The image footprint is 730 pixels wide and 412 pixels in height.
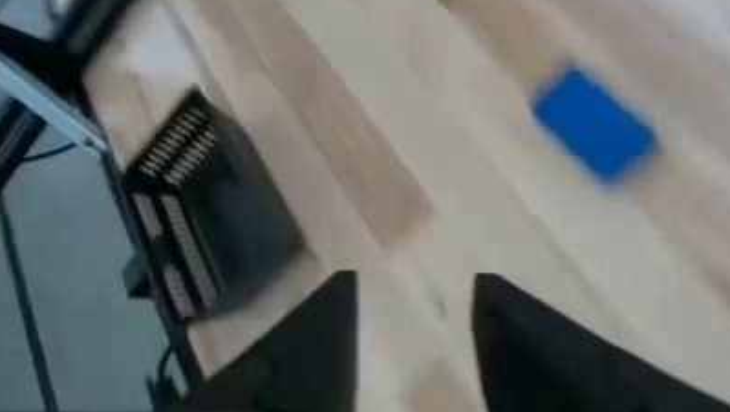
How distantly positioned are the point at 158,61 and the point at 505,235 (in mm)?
393

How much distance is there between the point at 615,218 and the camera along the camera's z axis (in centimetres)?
31.6

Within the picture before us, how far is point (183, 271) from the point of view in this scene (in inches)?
18.20

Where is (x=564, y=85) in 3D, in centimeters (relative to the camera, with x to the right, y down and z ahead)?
(10.9, -6.6, 32.6)

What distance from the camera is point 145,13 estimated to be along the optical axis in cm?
59.6

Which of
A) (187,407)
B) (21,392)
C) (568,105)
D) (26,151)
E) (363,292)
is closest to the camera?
(187,407)

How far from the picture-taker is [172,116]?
0.46 meters

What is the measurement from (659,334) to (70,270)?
2.19 m

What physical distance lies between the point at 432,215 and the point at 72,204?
2.13 m

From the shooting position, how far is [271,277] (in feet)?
1.43

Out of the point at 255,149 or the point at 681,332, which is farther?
the point at 255,149

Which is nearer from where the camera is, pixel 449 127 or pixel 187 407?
pixel 187 407

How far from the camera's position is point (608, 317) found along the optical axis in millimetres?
310

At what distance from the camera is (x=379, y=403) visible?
1.236 ft

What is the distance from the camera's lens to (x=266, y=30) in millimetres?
492

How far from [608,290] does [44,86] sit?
0.55 m

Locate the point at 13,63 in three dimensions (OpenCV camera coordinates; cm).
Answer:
(-34.7, -14.1, 57.7)

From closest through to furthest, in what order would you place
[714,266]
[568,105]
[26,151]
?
1. [714,266]
2. [568,105]
3. [26,151]

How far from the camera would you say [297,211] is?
44.0 centimetres

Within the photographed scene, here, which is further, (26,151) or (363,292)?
(26,151)

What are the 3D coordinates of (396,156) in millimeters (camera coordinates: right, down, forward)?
(21, -33, 400)

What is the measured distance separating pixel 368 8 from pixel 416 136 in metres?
0.11

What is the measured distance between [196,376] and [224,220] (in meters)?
0.12
